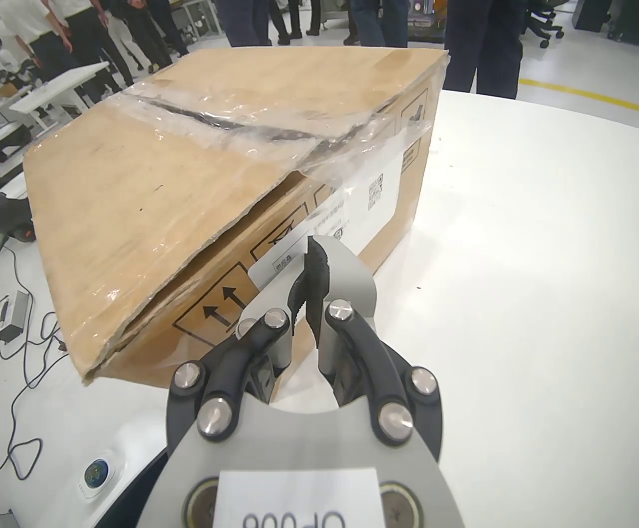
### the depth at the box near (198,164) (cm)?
11.7 cm

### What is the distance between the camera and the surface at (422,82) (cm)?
13.5 cm

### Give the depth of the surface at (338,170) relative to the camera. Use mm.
115 mm

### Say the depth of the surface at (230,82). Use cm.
17.8 cm

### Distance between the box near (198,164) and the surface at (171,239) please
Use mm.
46 mm

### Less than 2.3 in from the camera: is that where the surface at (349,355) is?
no

